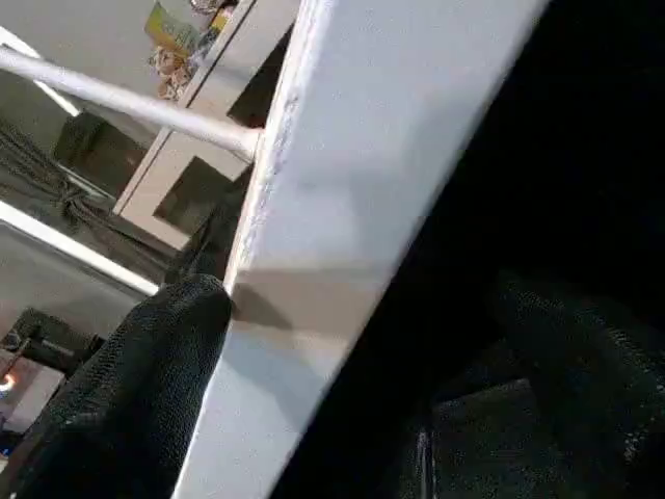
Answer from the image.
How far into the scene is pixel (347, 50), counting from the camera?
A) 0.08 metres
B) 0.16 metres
A
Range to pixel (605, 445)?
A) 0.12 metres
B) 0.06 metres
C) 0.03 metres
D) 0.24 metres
B
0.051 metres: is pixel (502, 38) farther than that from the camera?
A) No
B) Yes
B
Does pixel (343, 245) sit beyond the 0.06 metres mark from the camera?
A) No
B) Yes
B
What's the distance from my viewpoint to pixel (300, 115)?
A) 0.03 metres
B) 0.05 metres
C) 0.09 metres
C
